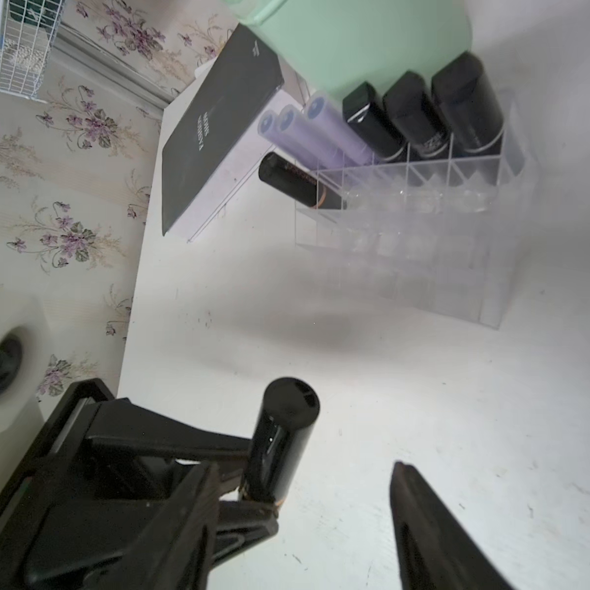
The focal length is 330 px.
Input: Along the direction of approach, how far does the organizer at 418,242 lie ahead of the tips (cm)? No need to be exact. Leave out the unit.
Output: 17
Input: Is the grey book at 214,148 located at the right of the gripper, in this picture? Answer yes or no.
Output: no
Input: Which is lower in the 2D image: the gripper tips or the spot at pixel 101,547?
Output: the spot at pixel 101,547
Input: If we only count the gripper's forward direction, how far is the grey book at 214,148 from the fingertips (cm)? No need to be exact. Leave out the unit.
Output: 37
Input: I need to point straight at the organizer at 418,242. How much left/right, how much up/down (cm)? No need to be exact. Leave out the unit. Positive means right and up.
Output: (8, 1)
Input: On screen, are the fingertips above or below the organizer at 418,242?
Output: below
